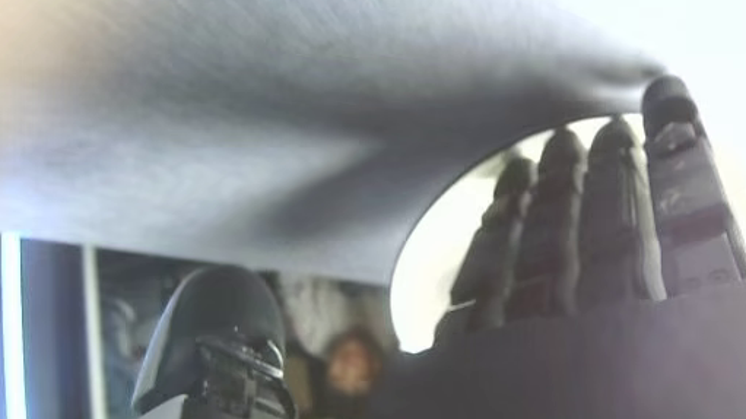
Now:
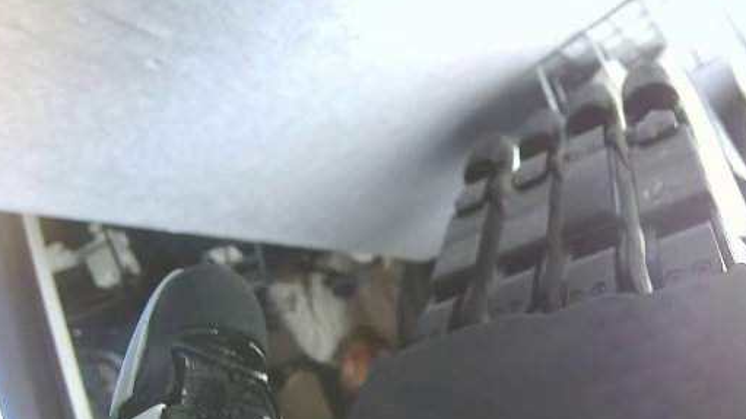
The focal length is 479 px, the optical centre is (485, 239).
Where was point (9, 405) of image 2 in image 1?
[32, 389]
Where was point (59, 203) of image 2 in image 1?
[158, 245]
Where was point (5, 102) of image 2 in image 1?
[154, 178]
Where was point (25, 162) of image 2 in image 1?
[145, 217]
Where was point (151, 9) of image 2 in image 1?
[349, 129]
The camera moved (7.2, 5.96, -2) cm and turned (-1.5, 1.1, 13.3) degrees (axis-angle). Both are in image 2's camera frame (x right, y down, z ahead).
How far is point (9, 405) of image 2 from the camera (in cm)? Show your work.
Same point in image 1: (32, 389)
Lens distortion: too large to triangulate
Depth ≈ 43.9 cm
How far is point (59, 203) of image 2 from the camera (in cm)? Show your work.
Same point in image 1: (158, 245)
Lens distortion: small
Without the rotation = (158, 245) rotated by (1.5, -1.1, -13.3) degrees = (154, 310)
Shift in y = 310 - 203 = 107 px
Pixels from centre = 310 - 239 = 71 px
Depth = (focal length · move down - pixels from centre · move ahead) / shift = (479 · 5.96 - 71 · (-2)) / 107 = (2854.84 - (-142)) / 107 = 2996.84 / 107 = 28.0 cm
